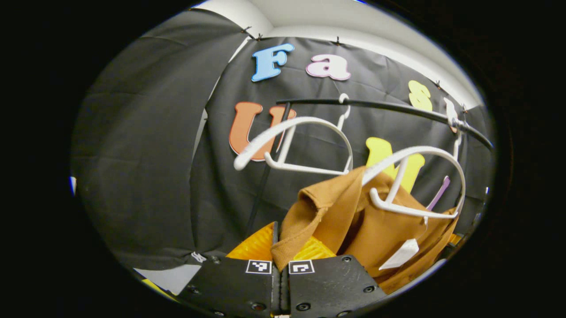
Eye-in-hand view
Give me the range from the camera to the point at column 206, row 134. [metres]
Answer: 0.671 metres
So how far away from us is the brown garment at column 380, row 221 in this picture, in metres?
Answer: 0.143 metres
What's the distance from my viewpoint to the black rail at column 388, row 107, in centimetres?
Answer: 18.0 centimetres
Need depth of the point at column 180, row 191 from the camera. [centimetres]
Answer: 58.8 centimetres
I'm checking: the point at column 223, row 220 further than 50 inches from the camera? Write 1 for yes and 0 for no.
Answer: 0
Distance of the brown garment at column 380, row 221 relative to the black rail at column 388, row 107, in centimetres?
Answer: 21.3 centimetres
